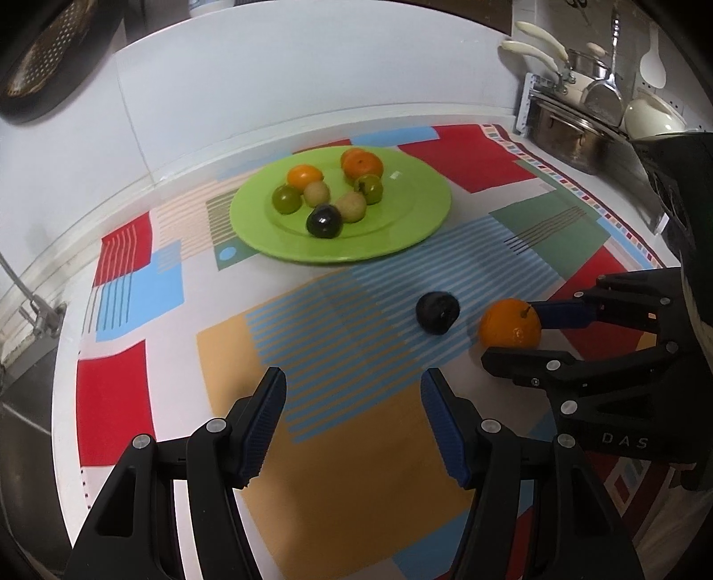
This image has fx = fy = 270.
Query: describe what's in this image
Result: Black robot grippers reach over a table with a patterned covering, where a plate holds several small round fruits, with a sink on the left and cookware on the right.
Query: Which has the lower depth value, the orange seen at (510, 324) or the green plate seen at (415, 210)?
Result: The orange.
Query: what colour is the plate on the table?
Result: The plate is bright green.
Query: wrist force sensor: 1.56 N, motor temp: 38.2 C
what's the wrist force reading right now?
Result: The wrist force reading is 1.56 N.
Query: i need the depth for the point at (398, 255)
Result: 21.5 cm.
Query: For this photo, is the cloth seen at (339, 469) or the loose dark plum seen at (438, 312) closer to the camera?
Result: The cloth.
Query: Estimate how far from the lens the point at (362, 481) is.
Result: 11.9 cm.
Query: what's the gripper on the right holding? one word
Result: Orange
